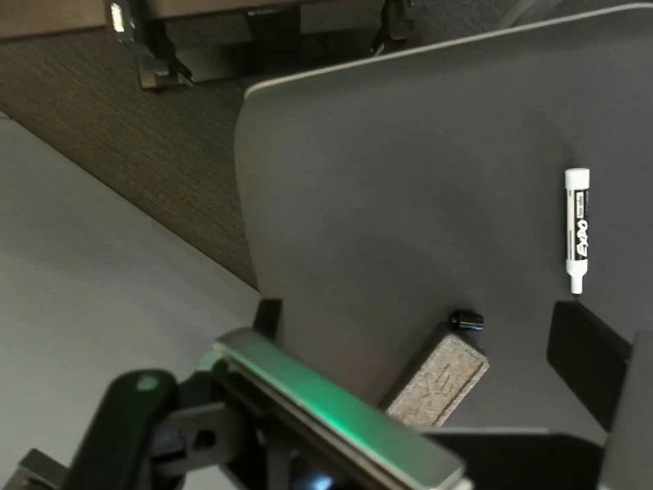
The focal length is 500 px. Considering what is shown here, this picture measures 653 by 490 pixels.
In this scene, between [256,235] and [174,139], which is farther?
[174,139]

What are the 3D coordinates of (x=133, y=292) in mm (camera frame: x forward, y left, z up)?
(787, 305, -76)

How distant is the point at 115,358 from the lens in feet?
1.969

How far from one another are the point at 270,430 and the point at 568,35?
445 mm

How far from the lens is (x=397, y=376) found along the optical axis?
0.477 m

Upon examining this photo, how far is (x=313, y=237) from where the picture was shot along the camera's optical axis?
44.8 centimetres

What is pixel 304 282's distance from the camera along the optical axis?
1.497 feet

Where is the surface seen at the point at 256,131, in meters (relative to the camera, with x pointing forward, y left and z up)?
(0.438, 0.061, 0.099)

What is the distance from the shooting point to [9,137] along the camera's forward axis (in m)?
1.027

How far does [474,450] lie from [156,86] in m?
1.162

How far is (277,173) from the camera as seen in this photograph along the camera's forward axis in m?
0.438

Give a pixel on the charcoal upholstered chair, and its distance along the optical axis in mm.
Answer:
[363,156], 436 mm

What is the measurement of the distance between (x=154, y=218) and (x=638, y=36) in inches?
41.43

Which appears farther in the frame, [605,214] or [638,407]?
[605,214]

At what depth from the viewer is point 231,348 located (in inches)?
4.49

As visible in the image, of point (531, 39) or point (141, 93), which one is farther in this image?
point (141, 93)

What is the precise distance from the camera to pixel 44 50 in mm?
1135

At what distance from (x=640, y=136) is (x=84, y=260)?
2.423 feet
